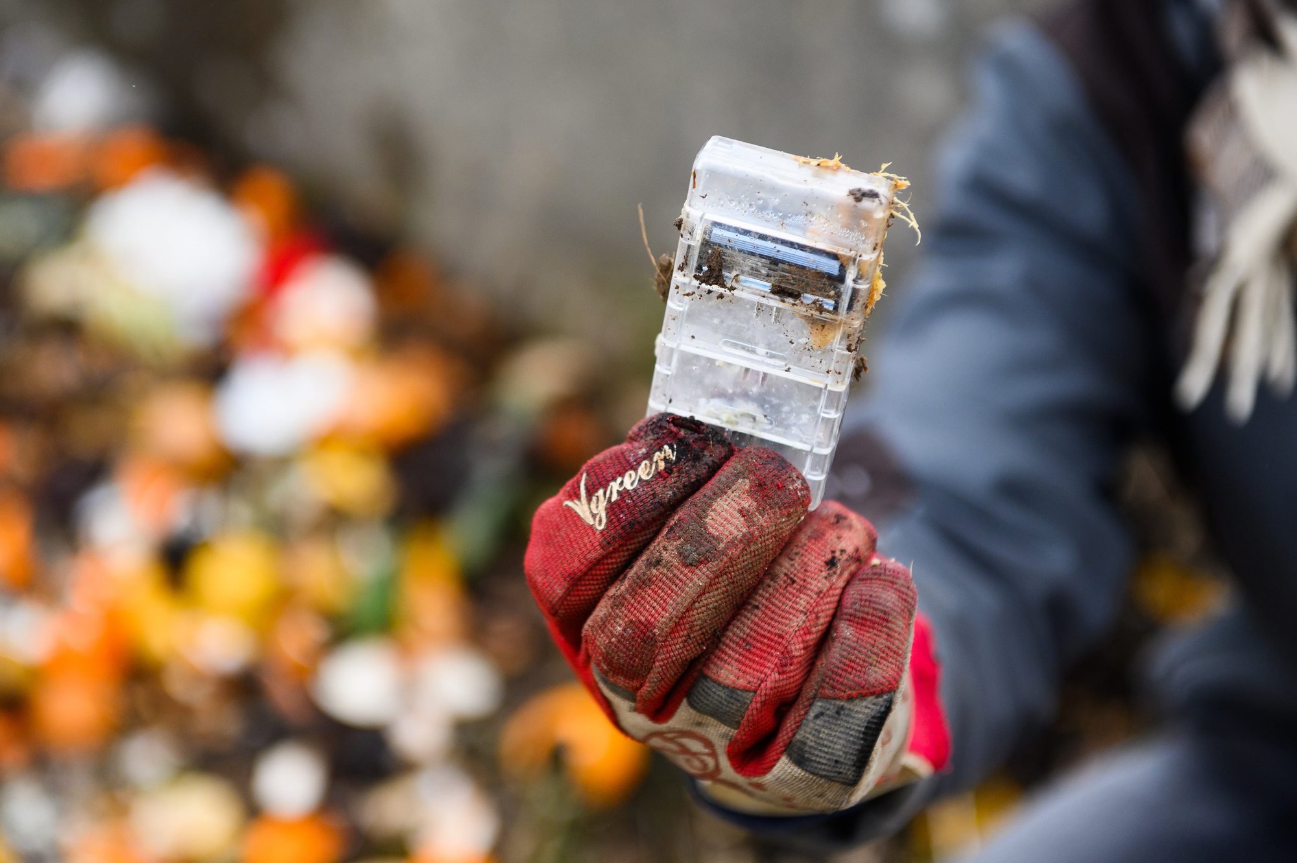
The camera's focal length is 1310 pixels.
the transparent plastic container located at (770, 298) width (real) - 4.6 cm
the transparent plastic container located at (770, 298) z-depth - 30.7 cm
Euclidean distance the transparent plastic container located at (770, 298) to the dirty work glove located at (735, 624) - 7.6 cm
